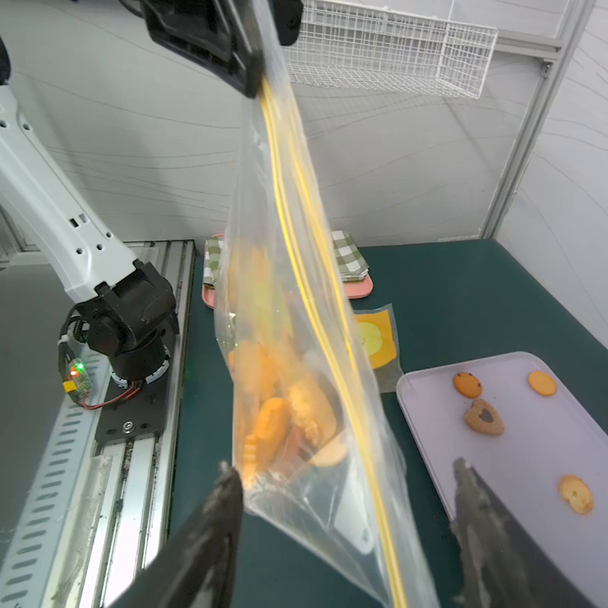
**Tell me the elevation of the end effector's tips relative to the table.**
The drop is 0.308 meters.

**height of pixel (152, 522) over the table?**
It's 0.000 meters up.

